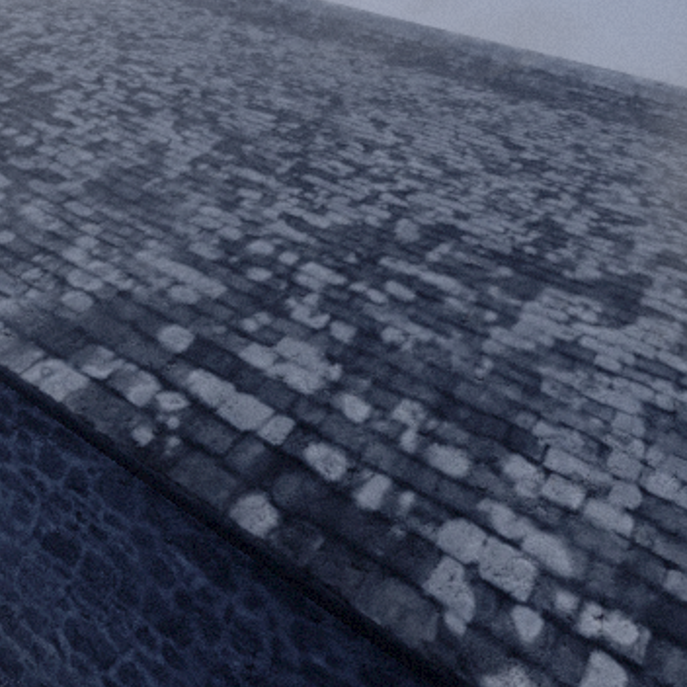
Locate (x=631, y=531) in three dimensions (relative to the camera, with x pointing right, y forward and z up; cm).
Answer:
(205, 452, -132)

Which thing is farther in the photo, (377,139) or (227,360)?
(377,139)

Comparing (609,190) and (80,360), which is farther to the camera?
(609,190)

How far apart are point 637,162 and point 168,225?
6073mm

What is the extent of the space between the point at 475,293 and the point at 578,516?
241cm

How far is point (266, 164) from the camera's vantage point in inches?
313

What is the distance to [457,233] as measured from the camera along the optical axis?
6.93m

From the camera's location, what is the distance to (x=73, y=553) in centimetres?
543

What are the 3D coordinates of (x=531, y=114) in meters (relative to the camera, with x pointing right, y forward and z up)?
(2.83, 9.10, 3.46)

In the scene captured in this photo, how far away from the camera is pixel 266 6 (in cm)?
1192

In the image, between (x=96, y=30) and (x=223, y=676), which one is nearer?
(x=223, y=676)

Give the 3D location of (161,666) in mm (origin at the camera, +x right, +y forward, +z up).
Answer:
(-1406, 5043, -2471)

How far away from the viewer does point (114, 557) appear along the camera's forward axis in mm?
5250

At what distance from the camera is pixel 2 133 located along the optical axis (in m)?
8.30

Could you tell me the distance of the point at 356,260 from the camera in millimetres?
6567

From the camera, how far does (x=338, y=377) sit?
215 inches

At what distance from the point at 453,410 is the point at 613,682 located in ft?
6.90

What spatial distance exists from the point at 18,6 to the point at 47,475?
10.4 m

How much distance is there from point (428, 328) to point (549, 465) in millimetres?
1654

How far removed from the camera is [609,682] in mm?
3900

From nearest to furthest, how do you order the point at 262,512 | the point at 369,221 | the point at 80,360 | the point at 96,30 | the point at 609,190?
the point at 262,512 → the point at 80,360 → the point at 369,221 → the point at 609,190 → the point at 96,30

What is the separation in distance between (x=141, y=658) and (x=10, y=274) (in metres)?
3.85

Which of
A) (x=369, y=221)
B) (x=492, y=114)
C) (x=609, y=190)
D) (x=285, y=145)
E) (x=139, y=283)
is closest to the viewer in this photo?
(x=139, y=283)
